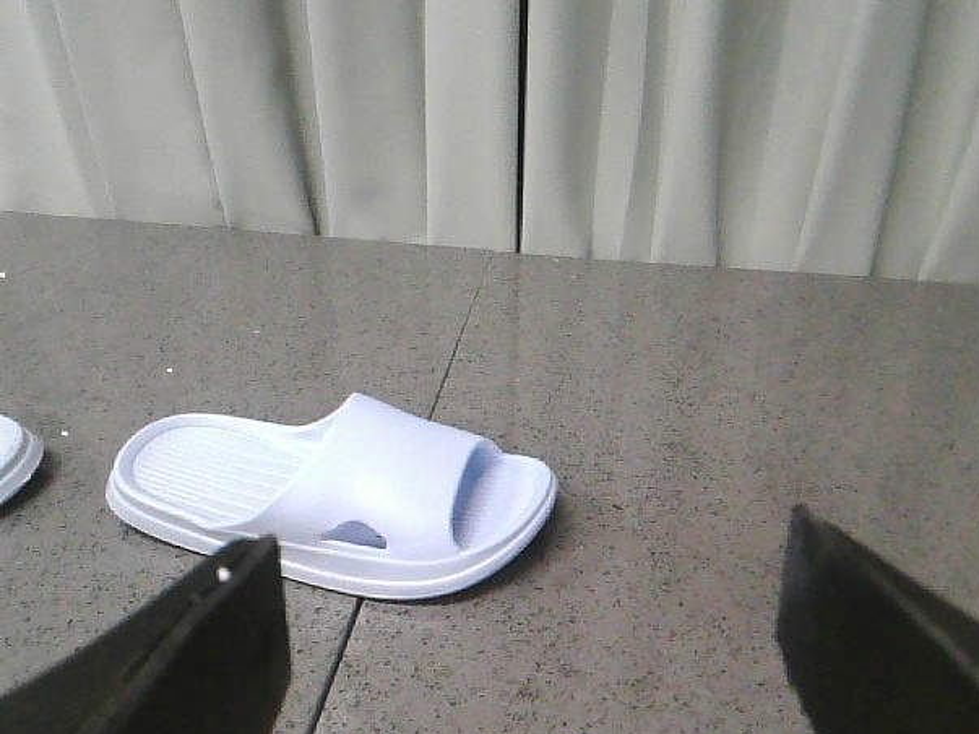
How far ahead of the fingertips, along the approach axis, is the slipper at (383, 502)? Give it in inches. 9.8 inches.
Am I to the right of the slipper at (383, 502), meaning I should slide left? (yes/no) Yes.
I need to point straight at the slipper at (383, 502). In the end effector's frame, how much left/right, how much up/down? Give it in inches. Left: 2.7 inches and down: 5.1 inches.
